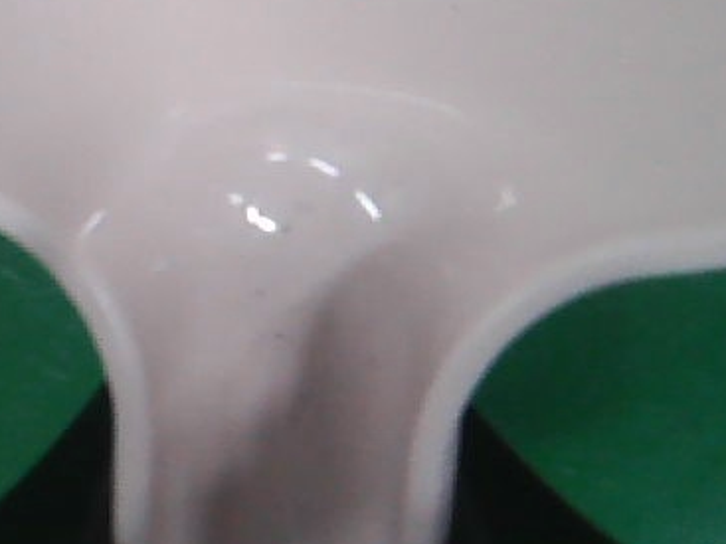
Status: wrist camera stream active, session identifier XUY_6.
Which has the larger distance to the camera, the spot at pixel (311, 88) or the spot at pixel (723, 394)?
The spot at pixel (723, 394)
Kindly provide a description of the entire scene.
A smooth, pale object with a shiny surface fills the upper part of the view and tapers into a rimmed neck towards the bottom. Small bright reflections and a soft shadow are visible on it. Green areas appear on both sides of the neck, with dark shapes in the lower part of the view.
i need the depth for the spot at pixel (574, 368)
Use m.
Around 0.176 meters
How far away does the handle at pixel (273, 501) sit from the point where this was shot? Use m.
Around 0.099 meters
What's the camera's distance to the spot at pixel (647, 497)? Use m.
Around 0.190 meters
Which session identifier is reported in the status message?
The reported session identifier is XUY_6.
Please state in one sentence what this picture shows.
The picture shows a close view of a glossy, pale pinkish-white object that narrows into a neck with raised edges, set against a green background.
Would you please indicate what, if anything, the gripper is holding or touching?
Dark shapes that may be the gripper's fingers lie on either side of the pale object's neck, but whether they touch it is unclear.
